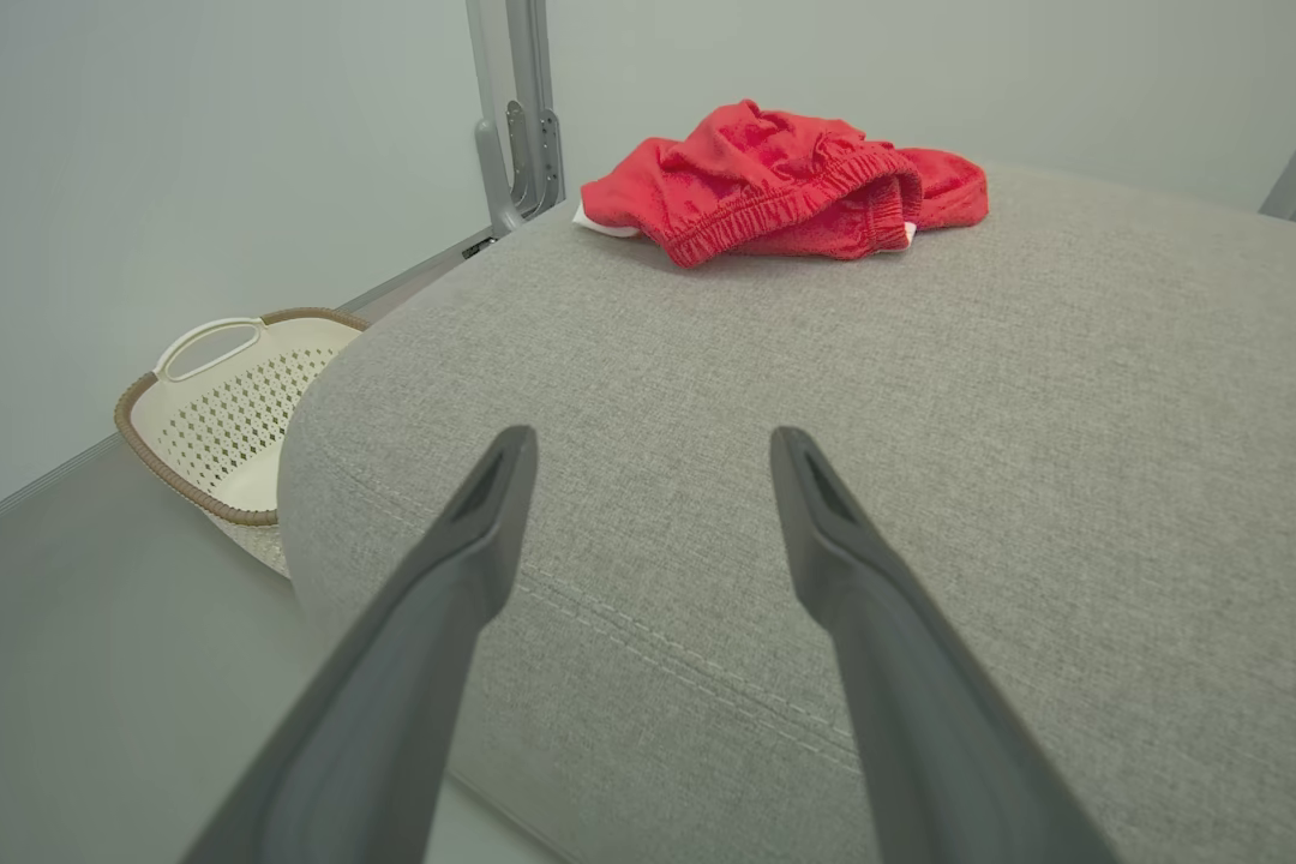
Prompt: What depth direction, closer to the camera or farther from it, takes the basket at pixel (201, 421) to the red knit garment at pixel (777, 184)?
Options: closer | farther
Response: closer

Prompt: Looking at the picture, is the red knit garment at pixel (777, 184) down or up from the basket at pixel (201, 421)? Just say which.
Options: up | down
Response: up

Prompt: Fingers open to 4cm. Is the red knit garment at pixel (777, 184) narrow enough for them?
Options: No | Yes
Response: No

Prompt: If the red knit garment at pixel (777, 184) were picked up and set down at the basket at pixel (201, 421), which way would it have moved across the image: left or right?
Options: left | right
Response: left

